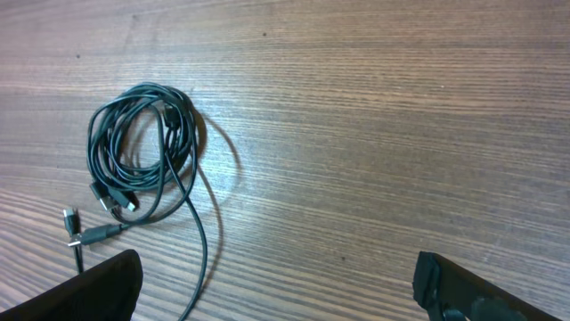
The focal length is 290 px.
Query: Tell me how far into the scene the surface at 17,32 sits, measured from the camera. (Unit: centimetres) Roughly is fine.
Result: 39
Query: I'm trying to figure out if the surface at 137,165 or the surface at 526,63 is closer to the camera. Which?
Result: surface at 526,63
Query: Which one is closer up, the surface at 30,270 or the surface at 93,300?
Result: surface at 93,300
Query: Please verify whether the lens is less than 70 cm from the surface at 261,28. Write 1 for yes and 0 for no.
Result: 1
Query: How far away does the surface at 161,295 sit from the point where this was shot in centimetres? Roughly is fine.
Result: 24
